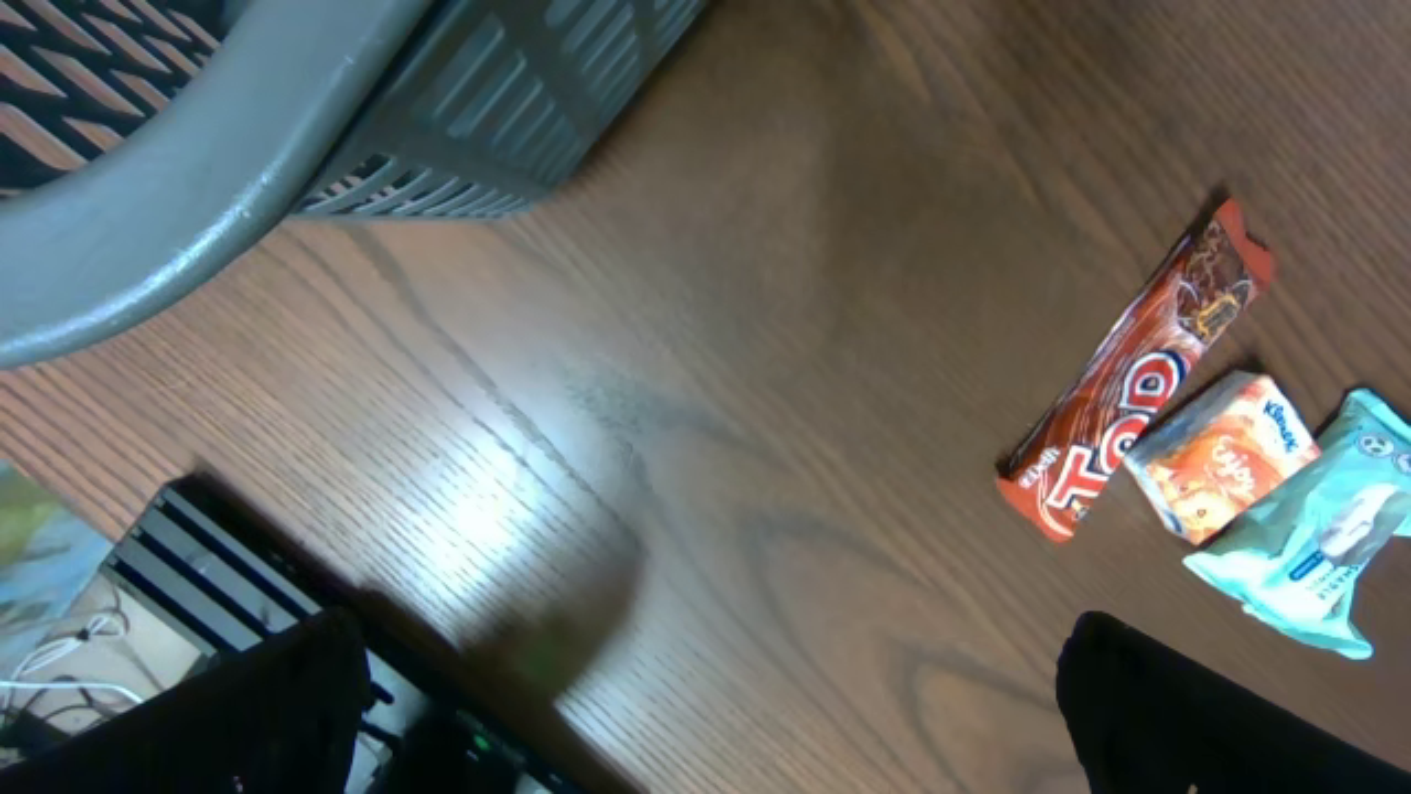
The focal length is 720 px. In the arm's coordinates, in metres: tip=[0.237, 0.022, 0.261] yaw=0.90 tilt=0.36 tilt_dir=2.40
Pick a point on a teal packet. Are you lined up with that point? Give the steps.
Teal packet: at (1286, 561)
Going straight down, the gripper lands at: (694, 412)
Error right in the picture ≈ 0.282 m
Error up in the picture ≈ -0.064 m
Picture right, in the arm's axes = (cos(yaw), sin(yaw)) = (cos(0.90), sin(0.90)) = (0.622, 0.783)
Picture up, in the arm's axes = (-sin(yaw), cos(yaw)) = (-0.783, 0.622)
Move = error right · picture right + error up · picture up = 0.282 · (0.622, 0.783) + (-0.064) · (-0.783, 0.622) = (0.226, 0.181) m
Target = tip + move = (0.237, 0.022) + (0.226, 0.181) = (0.463, 0.203) m
Distance to move = √(0.226² + 0.181²) = 0.290 m
Lined up (within 0.02 m)? 0.290 ≥ 0.02, so no
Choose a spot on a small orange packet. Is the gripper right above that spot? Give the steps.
Small orange packet: at (1207, 464)
Going straight down, the gripper lands at: (694, 412)
Error right in the picture ≈ 0.241 m
Error up in the picture ≈ -0.018 m
Picture right, in the arm's axes = (cos(yaw), sin(yaw)) = (cos(0.90), sin(0.90)) = (0.622, 0.783)
Picture up, in the arm's axes = (-sin(yaw), cos(yaw)) = (-0.783, 0.622)
Move = error right · picture right + error up · picture up = 0.241 · (0.622, 0.783) + (-0.018) · (-0.783, 0.622) = (0.164, 0.178) m
Target = tip + move = (0.237, 0.022) + (0.164, 0.178) = (0.401, 0.200) m
Distance to move = √(0.164² + 0.178²) = 0.242 m
Lined up (within 0.02 m)? 0.242 ≥ 0.02, so no
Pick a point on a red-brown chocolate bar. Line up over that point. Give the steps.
Red-brown chocolate bar: at (1213, 276)
Going straight down, the gripper lands at: (694, 412)
Error right in the picture ≈ 0.244 m
Error up in the picture ≈ 0.070 m
Picture right, in the arm's axes = (cos(yaw), sin(yaw)) = (cos(0.90), sin(0.90)) = (0.622, 0.783)
Picture up, in the arm's axes = (-sin(yaw), cos(yaw)) = (-0.783, 0.622)
Move = error right · picture right + error up · picture up = 0.244 · (0.622, 0.783) + 0.070 · (-0.783, 0.622) = (0.097, 0.235) m
Target = tip + move = (0.237, 0.022) + (0.097, 0.235) = (0.334, 0.257) m
Distance to move = √(0.097² + 0.235²) = 0.254 m
Already lined up (within 0.02 m)? 0.254 ≥ 0.02, so no
